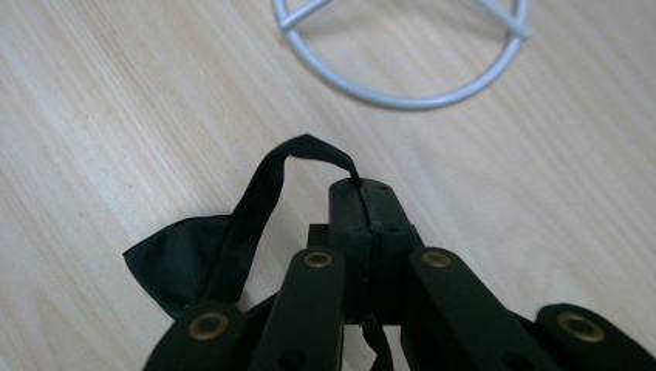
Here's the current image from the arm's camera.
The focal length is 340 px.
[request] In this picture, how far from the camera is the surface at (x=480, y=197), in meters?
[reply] 0.164 m
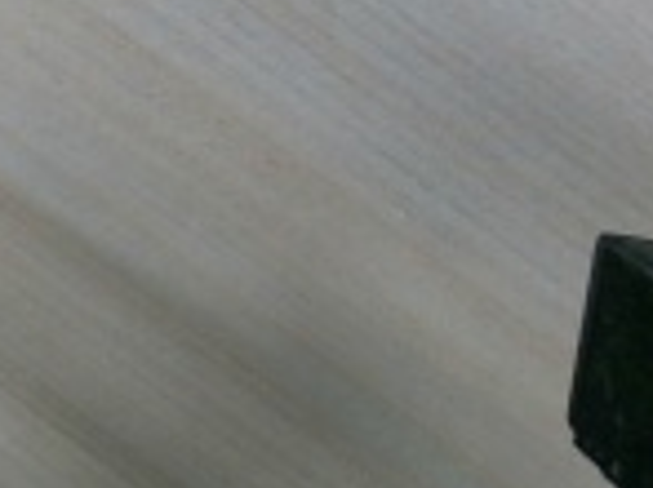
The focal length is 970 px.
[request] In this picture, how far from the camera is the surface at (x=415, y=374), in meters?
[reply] 0.142 m
